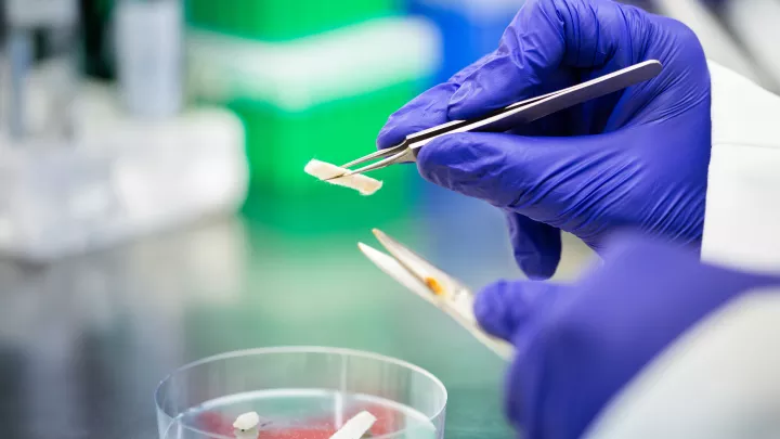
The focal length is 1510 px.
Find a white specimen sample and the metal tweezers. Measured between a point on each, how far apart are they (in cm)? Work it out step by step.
White specimen sample: pixel (342, 181), depth ≈ 49.2 cm
Metal tweezers: pixel (510, 115), depth ≈ 47.7 cm
Offset in the image plane ≈ 5.7 cm
Depth offset = 49.2 - 47.7 = 1.5 cm
Straight-line distance = sqrt(offset in the image plane^2 + depth offset^2) = sqrt(5.7^2 + 1.5^2) = 5.9 cm
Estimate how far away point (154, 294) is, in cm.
73.5
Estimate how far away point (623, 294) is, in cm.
34.6
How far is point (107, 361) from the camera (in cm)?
63.1
